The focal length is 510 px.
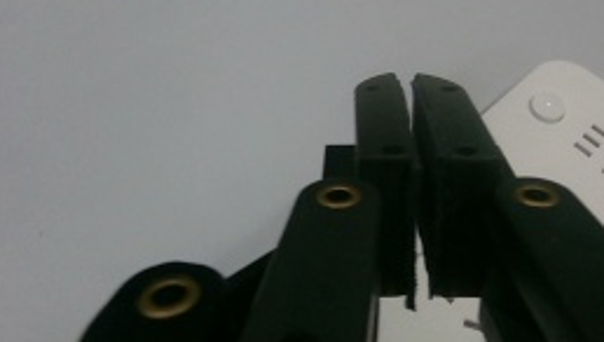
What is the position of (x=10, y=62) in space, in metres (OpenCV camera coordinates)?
(-0.152, -0.058, 0.287)

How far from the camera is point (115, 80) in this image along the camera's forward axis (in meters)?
0.27

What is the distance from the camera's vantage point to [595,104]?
0.20 metres

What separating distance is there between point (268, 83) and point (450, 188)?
0.641 ft

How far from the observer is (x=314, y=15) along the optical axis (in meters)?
0.28

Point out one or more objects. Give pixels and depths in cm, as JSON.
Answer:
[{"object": "power strip", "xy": [588, 134], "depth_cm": 19.6}]

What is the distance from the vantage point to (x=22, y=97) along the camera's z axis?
27.4 cm

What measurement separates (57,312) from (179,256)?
4.9 centimetres

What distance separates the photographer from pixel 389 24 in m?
0.28

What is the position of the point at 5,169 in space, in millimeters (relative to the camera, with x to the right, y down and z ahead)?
(-135, -1, 253)

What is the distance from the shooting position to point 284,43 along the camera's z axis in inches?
10.89

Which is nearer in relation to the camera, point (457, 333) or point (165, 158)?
point (457, 333)

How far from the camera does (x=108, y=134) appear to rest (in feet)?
0.84

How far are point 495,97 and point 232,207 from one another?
139 millimetres

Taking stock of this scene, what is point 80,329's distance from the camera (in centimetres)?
21.3

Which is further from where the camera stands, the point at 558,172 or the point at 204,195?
the point at 204,195

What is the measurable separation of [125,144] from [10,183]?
0.05 m

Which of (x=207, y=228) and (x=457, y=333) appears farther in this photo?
(x=207, y=228)
